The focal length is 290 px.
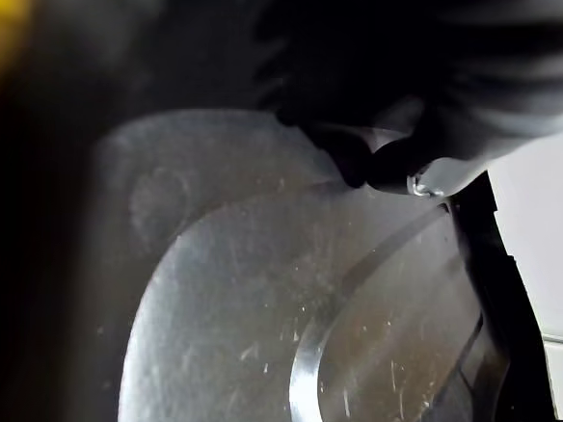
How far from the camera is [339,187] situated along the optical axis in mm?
106

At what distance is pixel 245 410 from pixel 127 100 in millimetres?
80

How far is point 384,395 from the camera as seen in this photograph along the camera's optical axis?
4.19 inches

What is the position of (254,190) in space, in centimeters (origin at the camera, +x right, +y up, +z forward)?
(-0.8, 0.6, 8.6)

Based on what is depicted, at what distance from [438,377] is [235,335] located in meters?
0.120

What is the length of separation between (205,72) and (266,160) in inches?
1.09

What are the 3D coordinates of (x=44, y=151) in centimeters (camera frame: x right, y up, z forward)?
(-4.5, 1.1, 5.7)

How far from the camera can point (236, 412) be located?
0.238ft

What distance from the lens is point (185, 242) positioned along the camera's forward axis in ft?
0.235

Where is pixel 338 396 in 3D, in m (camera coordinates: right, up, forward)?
(0.019, -0.060, 0.091)

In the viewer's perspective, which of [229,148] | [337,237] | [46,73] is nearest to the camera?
[46,73]

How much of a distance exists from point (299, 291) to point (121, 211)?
0.056 meters

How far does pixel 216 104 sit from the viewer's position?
0.084 metres

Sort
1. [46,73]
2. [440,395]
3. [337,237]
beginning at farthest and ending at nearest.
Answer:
[440,395]
[337,237]
[46,73]

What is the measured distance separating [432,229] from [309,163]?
0.094m

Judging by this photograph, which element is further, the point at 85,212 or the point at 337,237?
the point at 337,237

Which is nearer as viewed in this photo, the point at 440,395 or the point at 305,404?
the point at 305,404

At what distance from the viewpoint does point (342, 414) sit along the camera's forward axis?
0.092 metres

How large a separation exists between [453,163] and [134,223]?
0.076 meters

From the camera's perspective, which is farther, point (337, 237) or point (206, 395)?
point (337, 237)

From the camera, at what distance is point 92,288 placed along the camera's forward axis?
0.191ft

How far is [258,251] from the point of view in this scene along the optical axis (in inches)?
3.34

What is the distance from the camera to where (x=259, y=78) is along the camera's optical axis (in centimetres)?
8.5
